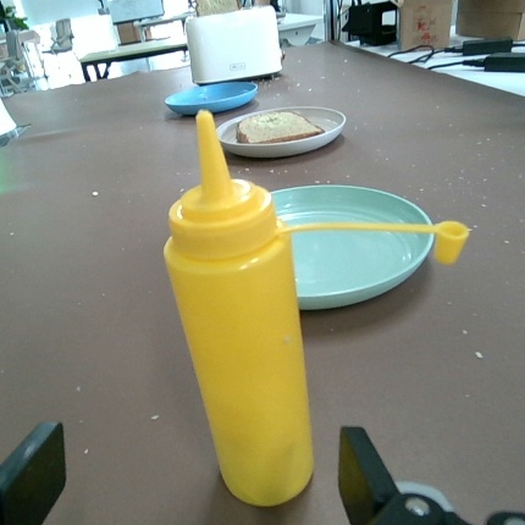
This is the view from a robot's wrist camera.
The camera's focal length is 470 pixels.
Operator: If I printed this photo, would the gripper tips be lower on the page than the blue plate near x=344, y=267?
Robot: yes
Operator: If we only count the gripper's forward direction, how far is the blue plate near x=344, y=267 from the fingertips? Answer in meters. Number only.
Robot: 0.221
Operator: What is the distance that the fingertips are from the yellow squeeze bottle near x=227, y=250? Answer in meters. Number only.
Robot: 0.065
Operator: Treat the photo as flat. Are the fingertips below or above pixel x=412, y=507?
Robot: above
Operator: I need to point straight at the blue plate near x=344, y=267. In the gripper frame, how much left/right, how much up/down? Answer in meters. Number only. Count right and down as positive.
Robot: (0.099, -0.032)
